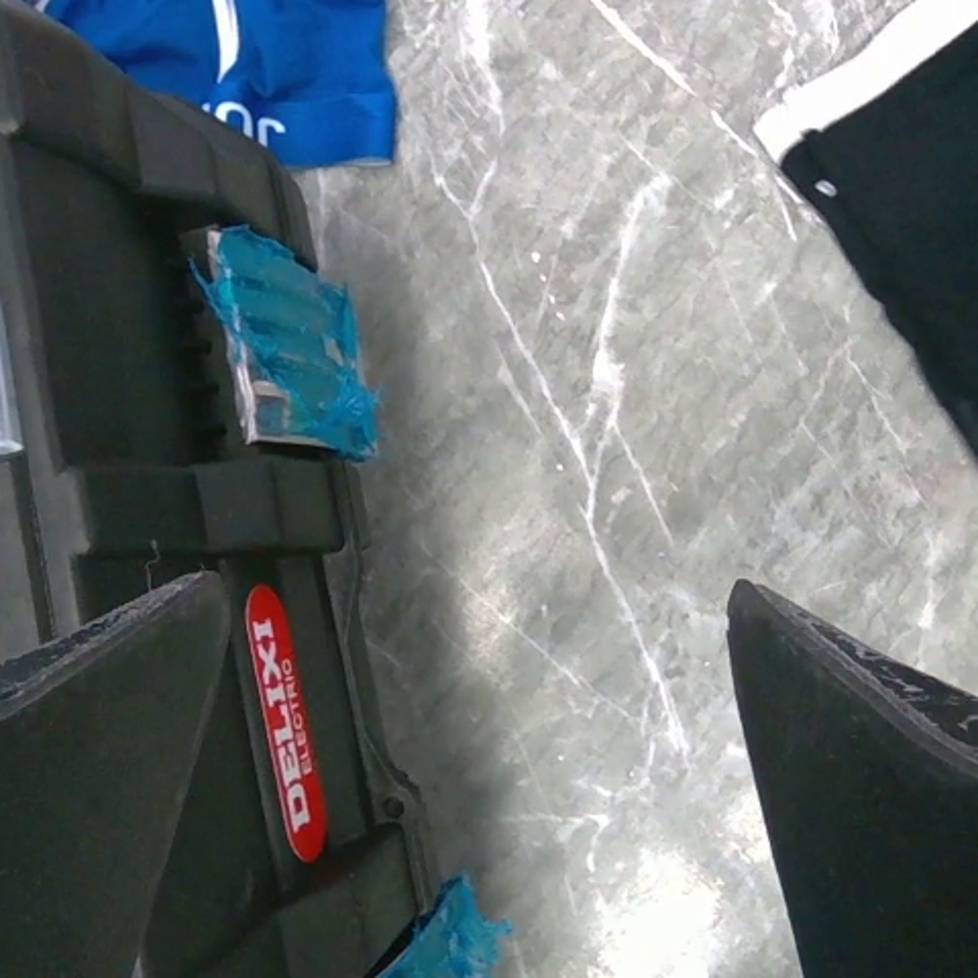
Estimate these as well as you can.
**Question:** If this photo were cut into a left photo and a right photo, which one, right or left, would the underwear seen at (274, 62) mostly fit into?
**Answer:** left

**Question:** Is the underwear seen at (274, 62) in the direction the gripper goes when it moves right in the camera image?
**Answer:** no

